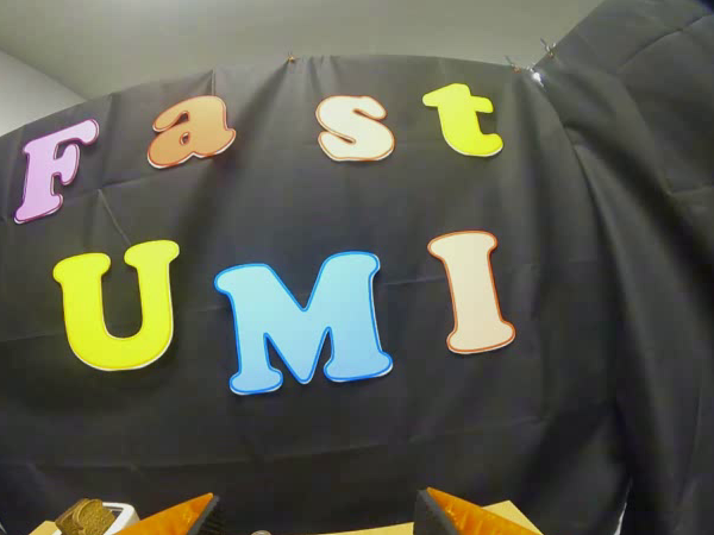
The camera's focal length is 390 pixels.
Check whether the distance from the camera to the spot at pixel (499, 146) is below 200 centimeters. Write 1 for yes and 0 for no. 1
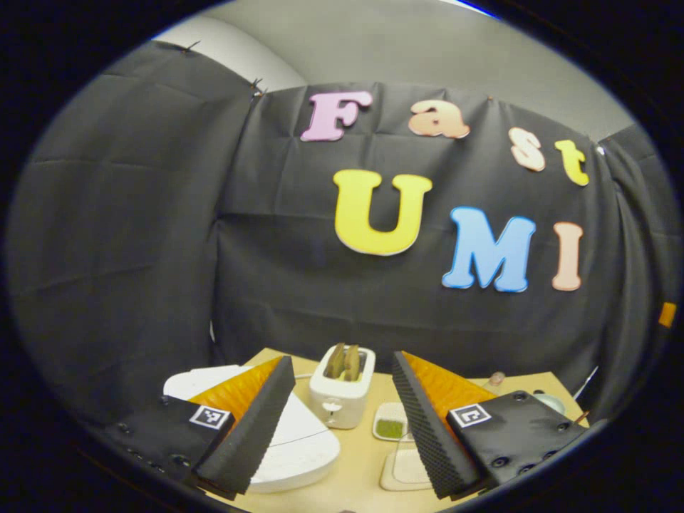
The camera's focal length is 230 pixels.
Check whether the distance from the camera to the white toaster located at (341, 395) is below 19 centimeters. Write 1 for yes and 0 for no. 0
